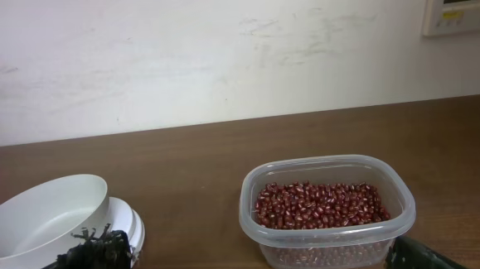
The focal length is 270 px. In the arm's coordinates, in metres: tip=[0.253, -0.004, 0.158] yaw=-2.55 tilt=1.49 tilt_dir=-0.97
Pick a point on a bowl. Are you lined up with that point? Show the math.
Bowl: at (336, 248)
Spot straight below the gripper: below the image
Error right in the image ≈ 0.050 m
Error up in the image ≈ 0.099 m
Image right, in the arm's axes = (cos(yaw), sin(yaw)) = (cos(-2.55), sin(-2.55)) = (-0.830, -0.558)
Image up, in the arm's axes = (-sin(yaw), cos(yaw)) = (0.558, -0.830)
Move = error right × image right + error up × image up = 0.050 × (-0.830, -0.558) + 0.099 × (0.558, -0.830) = (0.014, -0.110) m
Goal = tip + move = (0.253, -0.004) + (0.014, -0.110) = (0.267, -0.114) m
Length of the move = √(0.014² + (-0.110)²) = 0.111 m
Lined up (within 0.02 m)? 0.111 ≥ 0.02, so no
